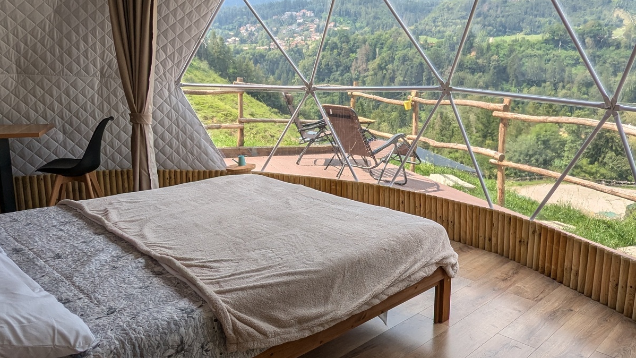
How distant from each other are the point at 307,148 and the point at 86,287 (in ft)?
13.1

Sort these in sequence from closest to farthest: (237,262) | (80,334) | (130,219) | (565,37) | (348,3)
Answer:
1. (80,334)
2. (237,262)
3. (130,219)
4. (565,37)
5. (348,3)

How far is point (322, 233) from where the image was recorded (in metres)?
2.95

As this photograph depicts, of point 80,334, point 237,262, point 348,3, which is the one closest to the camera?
point 80,334

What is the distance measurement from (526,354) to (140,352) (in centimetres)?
200

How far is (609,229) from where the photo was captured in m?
4.55

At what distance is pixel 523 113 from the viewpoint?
187 inches

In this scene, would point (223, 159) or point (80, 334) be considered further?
point (223, 159)

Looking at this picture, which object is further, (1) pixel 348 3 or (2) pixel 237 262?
(1) pixel 348 3

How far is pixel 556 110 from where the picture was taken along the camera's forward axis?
4.54 metres

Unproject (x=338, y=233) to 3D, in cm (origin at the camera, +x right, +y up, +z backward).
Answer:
(12, -29, -294)

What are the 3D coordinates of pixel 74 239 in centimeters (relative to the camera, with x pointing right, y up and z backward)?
(-125, -31, -292)

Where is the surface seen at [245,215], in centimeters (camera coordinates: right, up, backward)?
(-43, -21, -330)

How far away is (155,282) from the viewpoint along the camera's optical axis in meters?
2.41

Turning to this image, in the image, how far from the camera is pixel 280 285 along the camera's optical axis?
2.40 metres

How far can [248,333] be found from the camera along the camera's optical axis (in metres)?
2.21

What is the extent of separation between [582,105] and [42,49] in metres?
4.45

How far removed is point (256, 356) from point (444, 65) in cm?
351

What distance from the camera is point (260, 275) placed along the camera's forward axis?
244cm

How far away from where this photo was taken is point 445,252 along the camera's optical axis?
10.3 ft

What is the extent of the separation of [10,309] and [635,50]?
3.55m

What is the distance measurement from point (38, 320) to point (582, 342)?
2.70 m

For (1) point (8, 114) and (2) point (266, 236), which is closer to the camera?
(2) point (266, 236)
